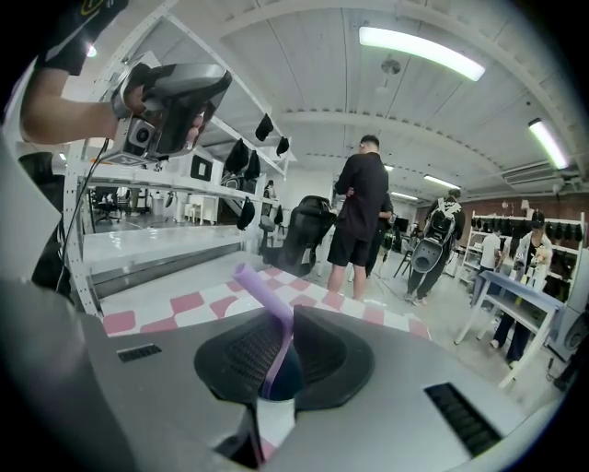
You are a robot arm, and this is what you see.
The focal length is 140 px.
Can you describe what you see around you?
A purple, bent, tube-like object is in front of my gripper, near a table with a pink and white checked covering. Beyond it, several people stand around a large white room with shelves and tables. At the upper left, someone's arm reaches to a grey and black handheld device.
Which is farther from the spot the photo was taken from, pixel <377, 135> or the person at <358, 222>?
Pixel <377, 135>.
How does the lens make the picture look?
Wide and curved like a fisheye, with dark corners
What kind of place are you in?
A large indoor workshop or lab
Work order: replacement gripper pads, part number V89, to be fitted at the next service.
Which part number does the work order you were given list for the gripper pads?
V89
